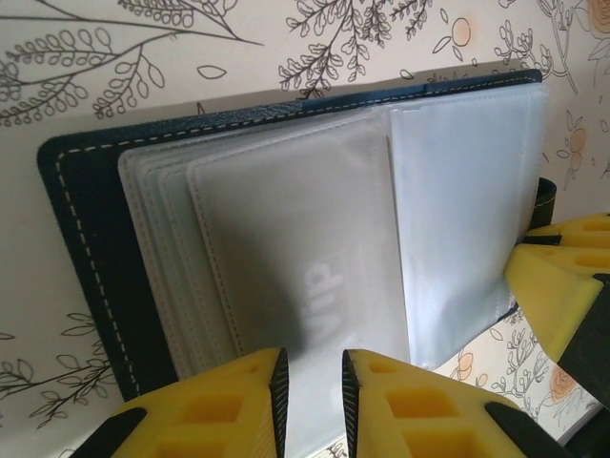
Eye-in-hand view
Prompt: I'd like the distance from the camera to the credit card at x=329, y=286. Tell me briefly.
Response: It's roughly 10.2 cm from the lens.

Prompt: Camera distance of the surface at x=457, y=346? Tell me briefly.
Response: The depth is 14.8 cm.

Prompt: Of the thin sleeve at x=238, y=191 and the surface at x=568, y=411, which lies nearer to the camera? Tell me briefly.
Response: The closer one is the thin sleeve at x=238, y=191.

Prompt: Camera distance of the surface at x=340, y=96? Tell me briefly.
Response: Close to 10.4 cm.

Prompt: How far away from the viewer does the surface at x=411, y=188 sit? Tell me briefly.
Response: Estimated at 11.3 cm.

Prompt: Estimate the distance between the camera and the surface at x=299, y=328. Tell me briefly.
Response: About 10.1 cm from the camera.

